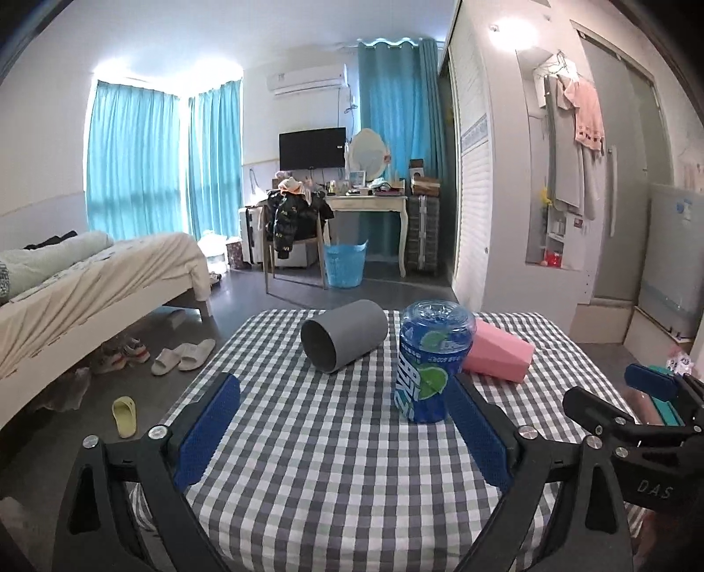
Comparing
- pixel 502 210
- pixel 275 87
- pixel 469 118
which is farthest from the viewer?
pixel 275 87

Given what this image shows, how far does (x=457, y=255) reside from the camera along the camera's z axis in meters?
1.907

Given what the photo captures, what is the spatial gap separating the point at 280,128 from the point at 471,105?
84.52 inches

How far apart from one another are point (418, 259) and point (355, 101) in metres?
1.785

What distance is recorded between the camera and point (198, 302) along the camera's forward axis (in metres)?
1.580

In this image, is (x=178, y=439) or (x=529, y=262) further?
(x=529, y=262)

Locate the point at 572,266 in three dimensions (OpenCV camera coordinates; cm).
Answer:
(119.5, -18.0, 102.2)

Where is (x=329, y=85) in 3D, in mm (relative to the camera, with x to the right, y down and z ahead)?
(-135, -2267, 2181)

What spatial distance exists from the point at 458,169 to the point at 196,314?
2236 millimetres

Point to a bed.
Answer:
[88, 282]

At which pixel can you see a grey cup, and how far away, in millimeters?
[343,335], 312 millimeters

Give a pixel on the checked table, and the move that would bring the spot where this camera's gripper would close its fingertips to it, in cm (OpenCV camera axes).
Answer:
[335, 462], offset (-0.6, 10.6, 7.6)

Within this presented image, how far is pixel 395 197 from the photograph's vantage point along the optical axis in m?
2.156

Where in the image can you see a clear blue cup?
(430, 361)

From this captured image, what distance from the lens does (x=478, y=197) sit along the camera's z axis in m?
1.279

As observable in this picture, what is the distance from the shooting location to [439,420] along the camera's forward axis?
0.243 m

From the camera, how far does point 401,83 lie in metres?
2.064

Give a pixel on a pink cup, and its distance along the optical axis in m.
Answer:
[497,354], 0.277 m

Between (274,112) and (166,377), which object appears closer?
(166,377)

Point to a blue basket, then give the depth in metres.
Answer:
[346, 264], 2.067 metres

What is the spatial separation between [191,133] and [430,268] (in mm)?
3550

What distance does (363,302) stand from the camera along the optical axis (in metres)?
0.366

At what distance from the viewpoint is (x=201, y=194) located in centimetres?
310.9
